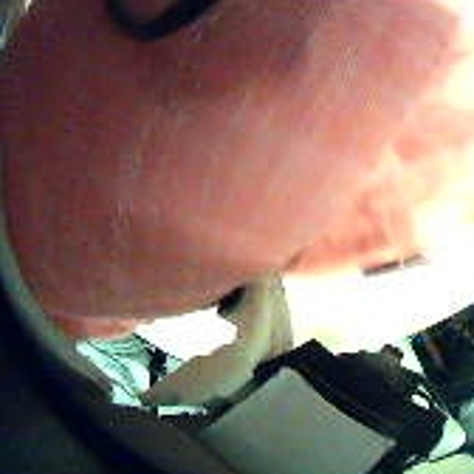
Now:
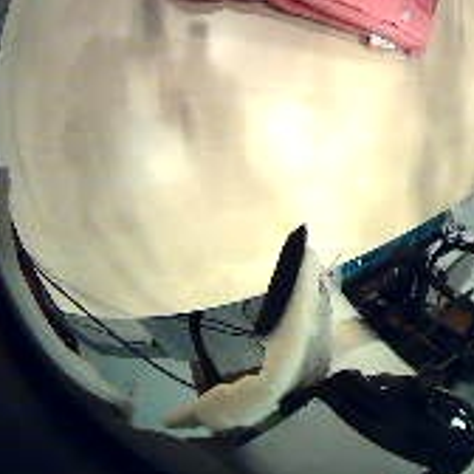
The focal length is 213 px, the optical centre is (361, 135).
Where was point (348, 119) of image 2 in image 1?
[429, 276]
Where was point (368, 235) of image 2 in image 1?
[437, 316]
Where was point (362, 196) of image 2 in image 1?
[436, 303]
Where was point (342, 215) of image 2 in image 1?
[418, 316]
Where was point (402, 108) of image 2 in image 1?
out of view
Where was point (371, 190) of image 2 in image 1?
[444, 298]
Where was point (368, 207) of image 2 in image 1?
[440, 306]
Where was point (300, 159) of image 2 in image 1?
[386, 307]
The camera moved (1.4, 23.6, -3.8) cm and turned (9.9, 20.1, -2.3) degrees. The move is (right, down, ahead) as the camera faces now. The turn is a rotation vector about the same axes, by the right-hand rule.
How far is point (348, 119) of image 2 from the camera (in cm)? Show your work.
In image 1: (429, 276)
Lens distortion: too large to triangulate
Depth by eye ~ 24.8 cm
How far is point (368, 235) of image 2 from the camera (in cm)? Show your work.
In image 1: (437, 316)
Lens distortion: too large to triangulate
Depth by eye ~ 30.8 cm
